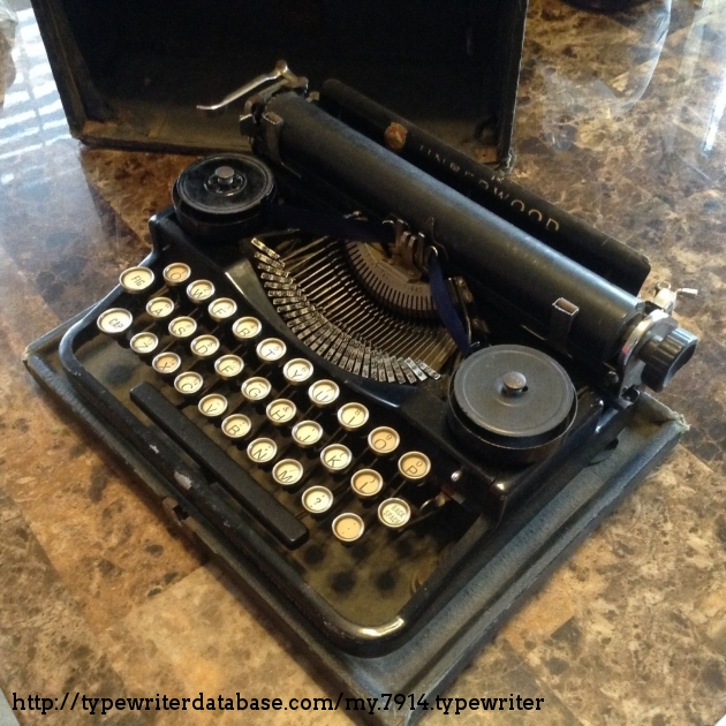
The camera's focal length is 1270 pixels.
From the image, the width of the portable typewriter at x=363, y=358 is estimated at 238 millimeters.
